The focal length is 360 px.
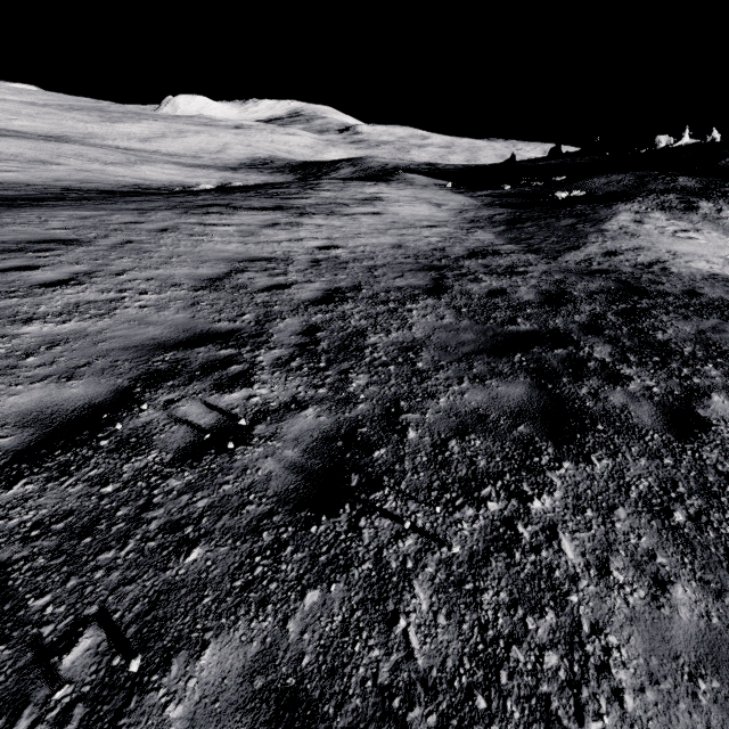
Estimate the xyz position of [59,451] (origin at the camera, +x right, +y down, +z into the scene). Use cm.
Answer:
(-227, 65, 272)

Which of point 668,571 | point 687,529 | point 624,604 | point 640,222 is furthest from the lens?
point 640,222

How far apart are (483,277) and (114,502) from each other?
298 inches

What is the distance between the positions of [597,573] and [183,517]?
96.7 inches

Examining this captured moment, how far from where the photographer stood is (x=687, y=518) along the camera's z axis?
237 cm

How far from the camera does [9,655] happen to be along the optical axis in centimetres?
163

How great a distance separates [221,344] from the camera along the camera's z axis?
440cm

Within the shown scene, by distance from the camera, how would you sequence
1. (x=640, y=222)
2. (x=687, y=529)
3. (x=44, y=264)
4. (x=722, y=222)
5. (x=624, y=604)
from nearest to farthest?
(x=624, y=604)
(x=687, y=529)
(x=44, y=264)
(x=640, y=222)
(x=722, y=222)

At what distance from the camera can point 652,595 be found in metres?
1.93

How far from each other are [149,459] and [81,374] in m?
1.60

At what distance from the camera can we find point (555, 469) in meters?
2.75

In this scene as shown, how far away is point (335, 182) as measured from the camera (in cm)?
2495

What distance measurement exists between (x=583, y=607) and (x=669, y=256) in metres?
12.2

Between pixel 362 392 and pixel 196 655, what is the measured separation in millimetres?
2392

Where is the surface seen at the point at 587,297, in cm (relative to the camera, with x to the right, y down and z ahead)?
(419, -125, 686)

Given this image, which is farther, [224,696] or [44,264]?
[44,264]

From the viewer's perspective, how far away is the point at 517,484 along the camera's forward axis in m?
2.60

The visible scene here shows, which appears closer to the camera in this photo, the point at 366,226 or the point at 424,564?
the point at 424,564

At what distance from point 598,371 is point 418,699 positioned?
387 cm

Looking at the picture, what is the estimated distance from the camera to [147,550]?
2094 millimetres

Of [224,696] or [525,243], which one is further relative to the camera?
[525,243]

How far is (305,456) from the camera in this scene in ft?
9.25

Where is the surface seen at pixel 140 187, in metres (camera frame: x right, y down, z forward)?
(-24.62, -19.48, 40.09)
